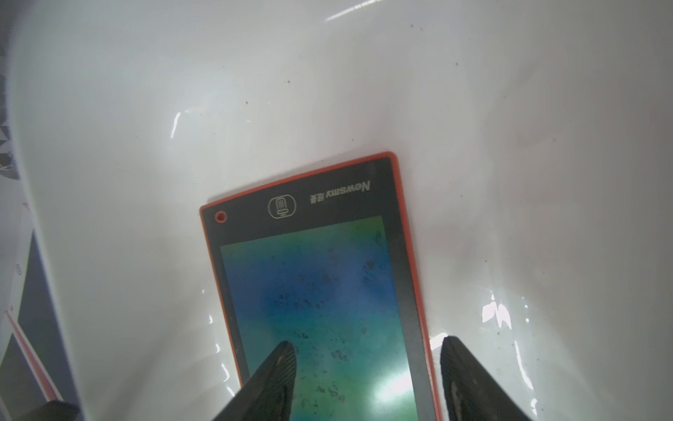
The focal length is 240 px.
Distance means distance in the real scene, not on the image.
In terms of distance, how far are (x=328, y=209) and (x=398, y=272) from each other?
46 mm

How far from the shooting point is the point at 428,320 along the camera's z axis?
12.5 cm

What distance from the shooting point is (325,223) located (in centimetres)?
12.5

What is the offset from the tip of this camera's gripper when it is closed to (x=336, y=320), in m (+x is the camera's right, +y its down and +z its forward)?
(-0.005, 0.005, 0.038)

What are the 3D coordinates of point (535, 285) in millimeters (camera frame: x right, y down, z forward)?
(87, 29, 107)

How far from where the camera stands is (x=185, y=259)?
0.148m

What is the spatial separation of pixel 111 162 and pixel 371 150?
139 millimetres

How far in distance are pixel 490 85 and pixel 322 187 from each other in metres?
0.085

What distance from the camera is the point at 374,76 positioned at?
0.114m

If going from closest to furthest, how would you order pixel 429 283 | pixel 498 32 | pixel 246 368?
pixel 498 32 < pixel 429 283 < pixel 246 368

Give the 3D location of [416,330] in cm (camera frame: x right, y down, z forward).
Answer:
(3.7, 5.4, 12.0)

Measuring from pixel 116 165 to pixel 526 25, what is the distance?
20.4cm

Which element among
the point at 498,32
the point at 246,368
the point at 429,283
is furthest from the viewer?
the point at 246,368

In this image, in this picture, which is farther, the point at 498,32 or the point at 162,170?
the point at 162,170

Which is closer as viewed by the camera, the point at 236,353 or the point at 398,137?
the point at 398,137

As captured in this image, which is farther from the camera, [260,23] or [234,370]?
[234,370]

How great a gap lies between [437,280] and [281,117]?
0.116 metres

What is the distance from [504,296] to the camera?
11.2 cm

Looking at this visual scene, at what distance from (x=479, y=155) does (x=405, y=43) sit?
58 mm

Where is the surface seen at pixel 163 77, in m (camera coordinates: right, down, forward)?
(-0.099, -0.071, 0.129)

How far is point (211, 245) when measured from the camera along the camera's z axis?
14.5cm

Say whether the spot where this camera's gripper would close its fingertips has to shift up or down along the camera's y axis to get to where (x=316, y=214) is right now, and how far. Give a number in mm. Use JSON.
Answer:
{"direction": "up", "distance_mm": 51}

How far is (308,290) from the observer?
0.135 meters

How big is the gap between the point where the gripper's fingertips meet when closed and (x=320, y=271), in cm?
4.4

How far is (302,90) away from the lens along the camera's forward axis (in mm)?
125

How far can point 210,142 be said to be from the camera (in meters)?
0.142

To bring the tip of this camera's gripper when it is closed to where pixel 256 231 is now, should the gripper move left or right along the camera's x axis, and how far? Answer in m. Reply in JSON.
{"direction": "left", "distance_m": 0.052}
